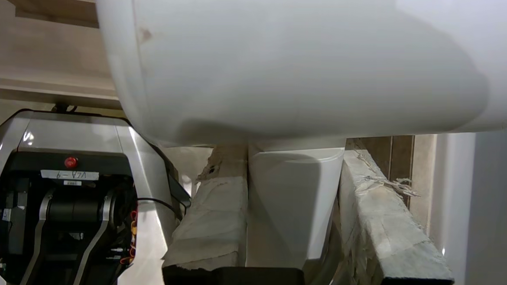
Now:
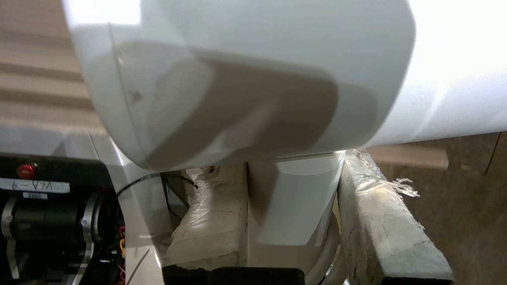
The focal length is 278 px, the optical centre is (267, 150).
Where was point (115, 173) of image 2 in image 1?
[135, 164]
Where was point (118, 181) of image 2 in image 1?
[137, 170]
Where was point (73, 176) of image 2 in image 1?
[103, 166]
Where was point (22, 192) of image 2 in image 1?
[63, 180]
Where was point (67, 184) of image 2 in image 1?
[97, 173]
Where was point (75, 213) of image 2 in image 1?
[99, 201]
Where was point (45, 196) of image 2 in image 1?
[80, 183]
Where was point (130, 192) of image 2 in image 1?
[144, 179]
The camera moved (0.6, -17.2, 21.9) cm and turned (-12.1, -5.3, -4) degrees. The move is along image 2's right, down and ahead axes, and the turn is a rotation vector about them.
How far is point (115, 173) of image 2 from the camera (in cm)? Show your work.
Match in image 1: (135, 164)
Lens distortion: small
Without the rotation = (135, 164) rotated by (12.1, 5.3, 4) degrees = (165, 97)
Disparity in y = 97 - 173 = -76 px
Pixels from centre = 97 - 150 = -53 px
Depth = (focal length × move down - pixels from centre × move ahead) / disparity = (278 × (-17.2) - (-53) × 21.9) / (-76) = (-4781.6 - (-1160.7)) / (-76) = -3620.9 / (-76) = 47.6 cm
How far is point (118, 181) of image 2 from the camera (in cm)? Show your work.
Match in image 1: (137, 170)
Lens distortion: small
Without the rotation = (137, 170) rotated by (12.1, 5.3, 4) degrees = (167, 103)
Disparity in y = 103 - 181 = -78 px
Pixels from centre = 103 - 150 = -47 px
Depth = (focal length × move down - pixels from centre × move ahead) / disparity = (278 × (-17.2) - (-47) × 21.9) / (-78) = (-4781.6 - (-1029.3)) / (-78) = -3752.3 / (-78) = 48.1 cm
